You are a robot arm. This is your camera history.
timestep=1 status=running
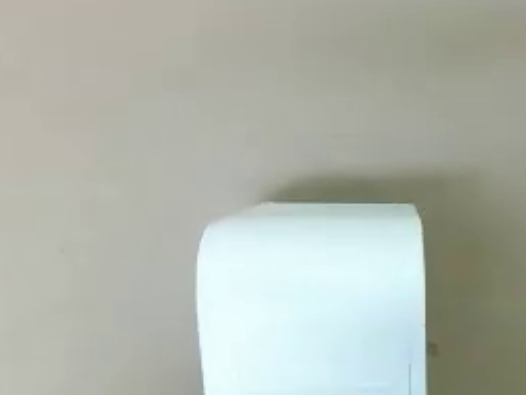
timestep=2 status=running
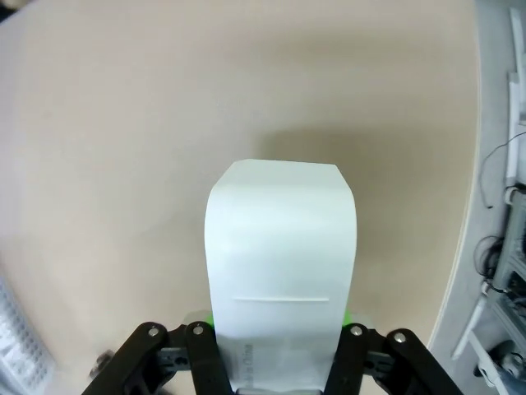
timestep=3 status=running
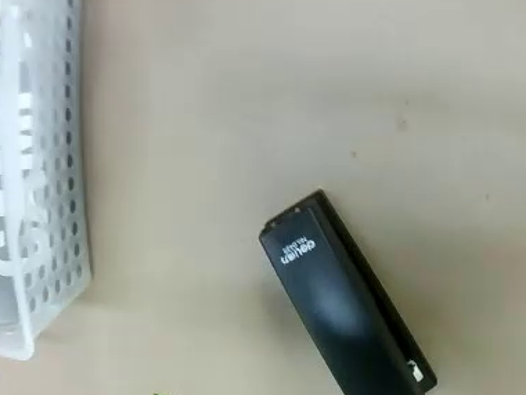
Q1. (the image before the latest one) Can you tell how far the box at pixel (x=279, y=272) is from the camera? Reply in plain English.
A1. That's 8.2 cm.

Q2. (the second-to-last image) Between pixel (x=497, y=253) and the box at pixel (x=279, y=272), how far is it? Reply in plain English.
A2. Somewhere around 156.0 cm.

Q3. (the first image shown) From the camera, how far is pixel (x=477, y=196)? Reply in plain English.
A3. Pixel (x=477, y=196) sits about 20.7 cm away.

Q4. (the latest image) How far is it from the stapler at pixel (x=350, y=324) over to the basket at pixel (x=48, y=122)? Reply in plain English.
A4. 16.9 cm or so.

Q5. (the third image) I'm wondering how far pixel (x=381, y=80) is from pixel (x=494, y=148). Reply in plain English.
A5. Best guess: 6.1 cm.

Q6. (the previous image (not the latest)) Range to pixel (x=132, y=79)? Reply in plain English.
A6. Around 16.7 cm.

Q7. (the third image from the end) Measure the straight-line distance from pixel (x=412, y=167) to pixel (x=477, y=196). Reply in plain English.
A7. Straight line: 2.1 cm.

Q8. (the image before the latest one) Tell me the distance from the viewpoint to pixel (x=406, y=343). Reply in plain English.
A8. Roughly 8.9 cm.

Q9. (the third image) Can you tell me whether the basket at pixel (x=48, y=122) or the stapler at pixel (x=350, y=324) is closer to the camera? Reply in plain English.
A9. The stapler is the nearer one.

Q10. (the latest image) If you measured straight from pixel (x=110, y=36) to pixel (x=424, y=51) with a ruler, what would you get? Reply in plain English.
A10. Roughly 15.7 cm.

